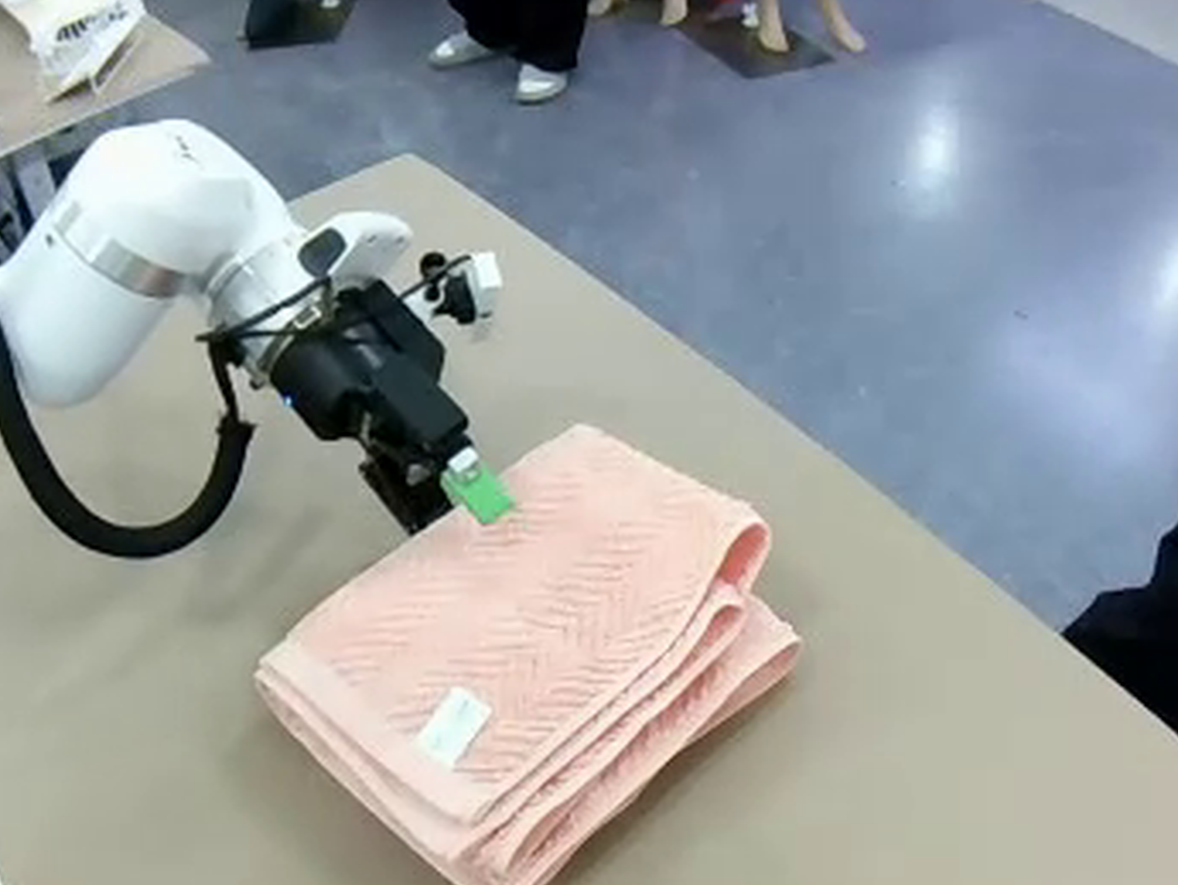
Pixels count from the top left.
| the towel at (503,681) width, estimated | 26.6 centimeters |
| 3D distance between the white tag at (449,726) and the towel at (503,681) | 3.8 centimeters |
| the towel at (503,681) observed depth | 63.6 centimeters |
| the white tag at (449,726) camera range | 62.1 centimeters |
